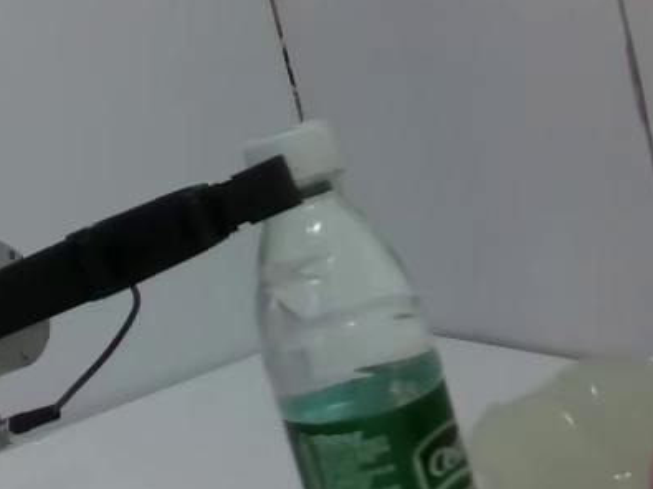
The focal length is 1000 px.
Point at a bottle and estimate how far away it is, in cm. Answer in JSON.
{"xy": [346, 339], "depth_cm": 33.9}
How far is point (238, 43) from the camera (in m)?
0.94
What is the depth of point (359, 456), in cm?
33.6
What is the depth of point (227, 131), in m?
0.95
